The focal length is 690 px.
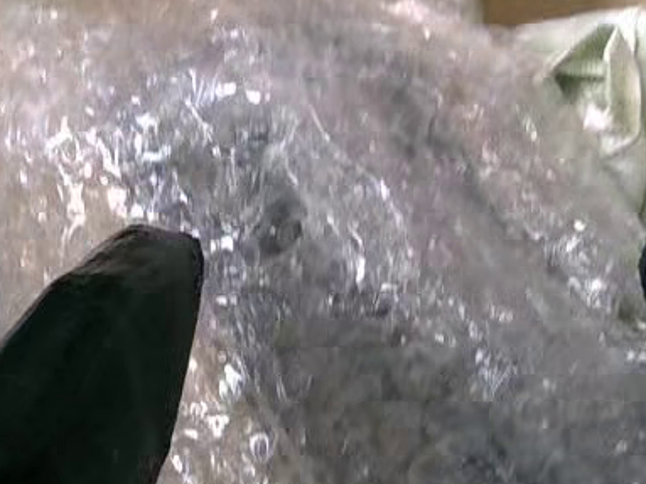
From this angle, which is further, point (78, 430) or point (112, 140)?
point (112, 140)

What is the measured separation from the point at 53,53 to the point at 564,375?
12.4 centimetres

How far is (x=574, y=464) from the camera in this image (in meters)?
0.11

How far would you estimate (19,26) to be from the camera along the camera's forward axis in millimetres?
159

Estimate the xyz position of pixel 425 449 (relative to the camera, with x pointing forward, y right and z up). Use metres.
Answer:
(0.112, 0.017, -0.034)

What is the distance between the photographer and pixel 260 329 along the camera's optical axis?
12.3 cm

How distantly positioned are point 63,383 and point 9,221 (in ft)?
0.30

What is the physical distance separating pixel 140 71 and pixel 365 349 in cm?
7.4

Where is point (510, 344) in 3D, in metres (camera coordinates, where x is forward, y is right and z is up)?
(0.117, 0.032, -0.018)

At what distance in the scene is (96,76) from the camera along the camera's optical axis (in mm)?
145

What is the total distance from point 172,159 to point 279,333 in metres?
0.04

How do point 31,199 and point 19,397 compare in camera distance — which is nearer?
point 19,397

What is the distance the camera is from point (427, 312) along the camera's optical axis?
0.12m

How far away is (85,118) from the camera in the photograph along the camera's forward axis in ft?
0.47

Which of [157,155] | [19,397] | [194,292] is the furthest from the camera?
[157,155]

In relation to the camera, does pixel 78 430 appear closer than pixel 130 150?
Yes

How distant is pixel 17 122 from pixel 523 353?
0.11 meters

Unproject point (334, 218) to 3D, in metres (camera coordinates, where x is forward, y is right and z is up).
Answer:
(0.125, 0.002, 0.004)

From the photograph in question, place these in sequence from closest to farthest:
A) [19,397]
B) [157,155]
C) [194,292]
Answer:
[19,397]
[194,292]
[157,155]

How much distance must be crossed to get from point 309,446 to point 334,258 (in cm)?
3.2

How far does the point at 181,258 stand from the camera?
9.7cm

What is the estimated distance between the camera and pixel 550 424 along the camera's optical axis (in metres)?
0.11

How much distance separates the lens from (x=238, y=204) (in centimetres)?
12.9
